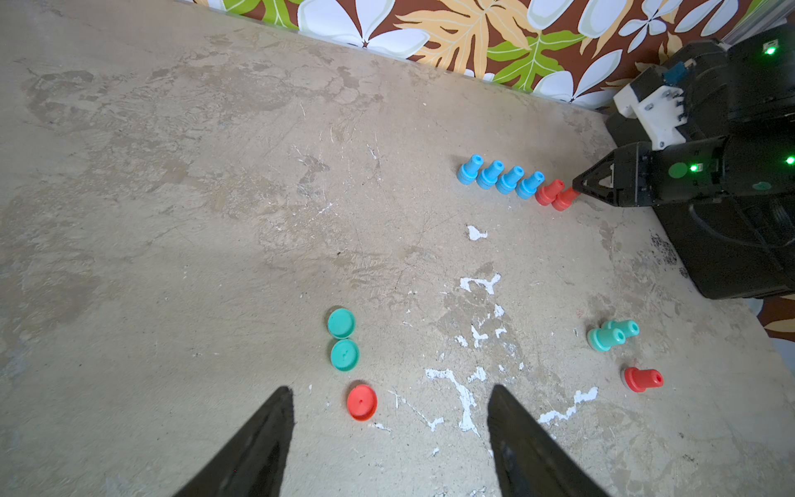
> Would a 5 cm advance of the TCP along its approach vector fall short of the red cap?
yep
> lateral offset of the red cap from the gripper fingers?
left 2.8 cm
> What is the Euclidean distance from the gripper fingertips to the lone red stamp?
about 38.3 cm
